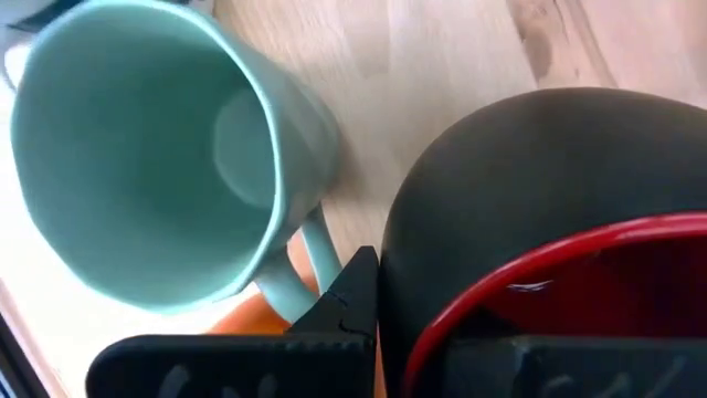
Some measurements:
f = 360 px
1. how much further back is the spot at (249, 102) compared to the spot at (581, 263)
Tell me briefly.
The spot at (249, 102) is farther by 1.8 inches.
2. In terms of depth, which comes first from the camera: the spot at (30, 164) or the spot at (338, 43)? Tell me briefly.
The spot at (30, 164), it seems.
3. Work out how far the spot at (444, 32) is from the camera's viewpoint. Tell me briefly.
About 6.3 inches.
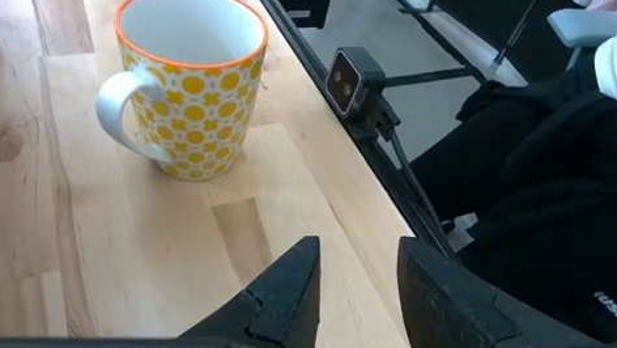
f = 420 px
4. how much further back is the spot at (343, 24) compared to the spot at (360, 96)
Tell me briefly.
The spot at (343, 24) is farther by 74.0 inches.
5. In terms of depth, which comes first from the camera: the spot at (486, 115) or the spot at (216, 211)? Tell me briefly.
The spot at (216, 211), it seems.
6. Work out how far the spot at (127, 322) is from the camera's viewpoint. Tell me briefly.
About 9.2 inches.
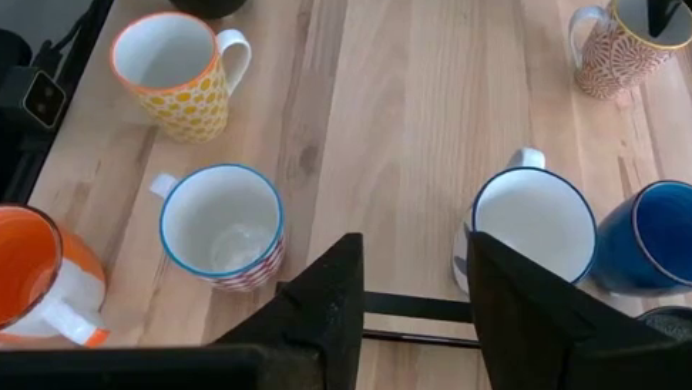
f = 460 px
7. how much further back is the spot at (684, 214) compared to the spot at (571, 330)
Tell me briefly.
The spot at (684, 214) is farther by 12.4 inches.
8. In terms of depth, which comes first from the camera: the spot at (26, 181) or the spot at (343, 353)? Tell me briefly.
The spot at (343, 353), it seems.
9. Work out how far the spot at (685, 34) is from the camera's viewpoint. Tell me briefly.
About 16.5 inches.
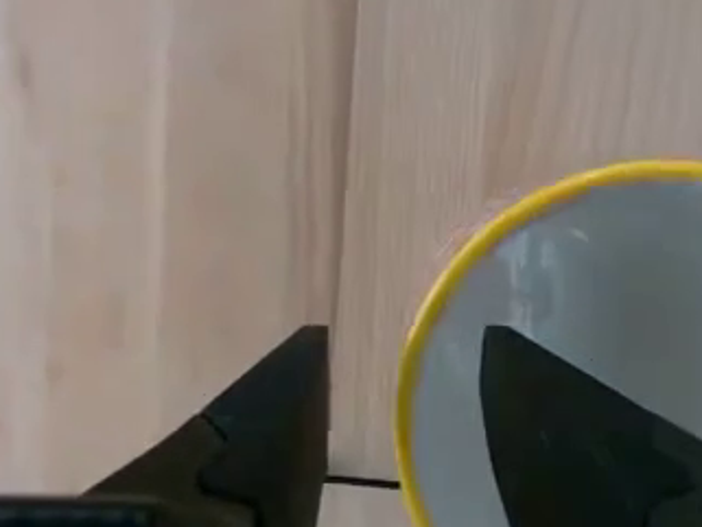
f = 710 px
10. In terms of depth, which comes first from the camera: the spot at (22, 162) or the spot at (571, 160)? Tell me briefly.
The spot at (571, 160), it seems.
11. Work out how far the spot at (71, 322) is from the camera's viewpoint. Tell me briefly.
About 10.5 inches.
